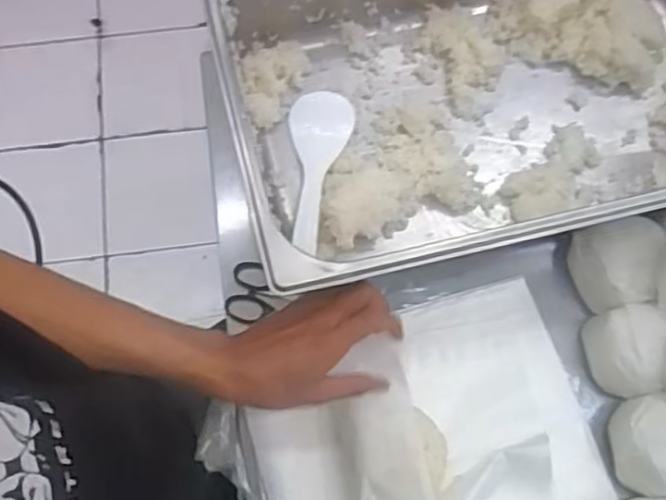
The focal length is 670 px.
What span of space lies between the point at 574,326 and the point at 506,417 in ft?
0.371

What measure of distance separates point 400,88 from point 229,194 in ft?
2.950

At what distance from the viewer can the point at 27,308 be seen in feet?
1.404

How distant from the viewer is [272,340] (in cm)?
52.2

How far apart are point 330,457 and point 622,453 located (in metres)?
0.248

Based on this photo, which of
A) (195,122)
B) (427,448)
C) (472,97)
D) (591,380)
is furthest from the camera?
(195,122)

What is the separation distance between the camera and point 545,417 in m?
0.605

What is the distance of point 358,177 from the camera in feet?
2.125

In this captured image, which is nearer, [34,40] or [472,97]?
[472,97]

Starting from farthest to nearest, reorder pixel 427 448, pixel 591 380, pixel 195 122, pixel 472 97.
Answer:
pixel 195 122 → pixel 472 97 → pixel 591 380 → pixel 427 448

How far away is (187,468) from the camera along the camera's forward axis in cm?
60.4

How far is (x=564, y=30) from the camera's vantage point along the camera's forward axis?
723 mm

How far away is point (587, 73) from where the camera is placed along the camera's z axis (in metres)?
0.718

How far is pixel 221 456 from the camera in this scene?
1.919 ft

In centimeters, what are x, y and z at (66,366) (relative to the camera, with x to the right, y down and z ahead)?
(-17.5, 7.6, 43.7)

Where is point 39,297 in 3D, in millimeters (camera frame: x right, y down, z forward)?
(-196, 31, 438)

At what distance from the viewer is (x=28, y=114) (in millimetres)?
1638

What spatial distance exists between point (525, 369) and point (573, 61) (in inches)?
13.14

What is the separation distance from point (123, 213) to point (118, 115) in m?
0.266

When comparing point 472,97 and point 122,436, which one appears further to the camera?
point 472,97

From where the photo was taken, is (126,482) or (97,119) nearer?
(126,482)

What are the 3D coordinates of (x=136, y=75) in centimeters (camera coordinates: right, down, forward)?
(-50.3, -44.6, 166.2)

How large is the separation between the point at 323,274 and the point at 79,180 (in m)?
1.256
